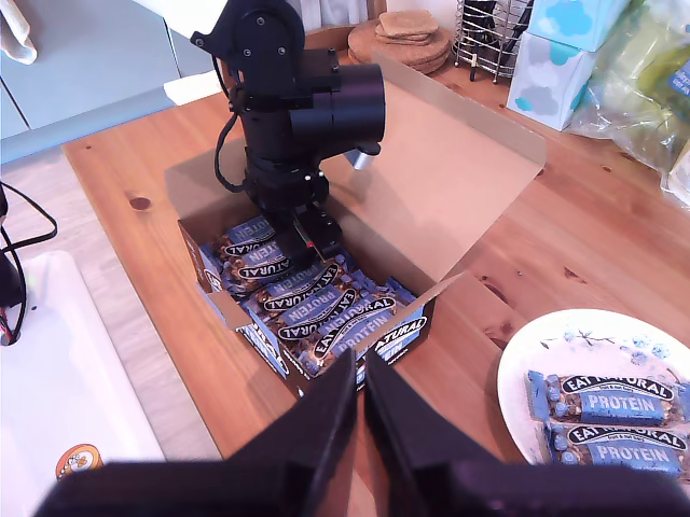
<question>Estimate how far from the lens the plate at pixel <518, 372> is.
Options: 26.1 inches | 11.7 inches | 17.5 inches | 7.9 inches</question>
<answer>17.5 inches</answer>
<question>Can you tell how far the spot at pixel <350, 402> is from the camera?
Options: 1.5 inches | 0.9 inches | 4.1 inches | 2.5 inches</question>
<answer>4.1 inches</answer>
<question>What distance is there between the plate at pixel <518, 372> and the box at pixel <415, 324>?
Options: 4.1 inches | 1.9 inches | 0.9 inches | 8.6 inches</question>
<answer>4.1 inches</answer>
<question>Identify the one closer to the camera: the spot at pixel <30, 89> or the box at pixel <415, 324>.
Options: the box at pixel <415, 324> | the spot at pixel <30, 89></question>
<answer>the box at pixel <415, 324></answer>
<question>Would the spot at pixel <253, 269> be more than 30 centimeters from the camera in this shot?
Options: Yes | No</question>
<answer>Yes</answer>
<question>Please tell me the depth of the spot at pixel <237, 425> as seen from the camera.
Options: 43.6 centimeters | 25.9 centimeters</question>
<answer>43.6 centimeters</answer>
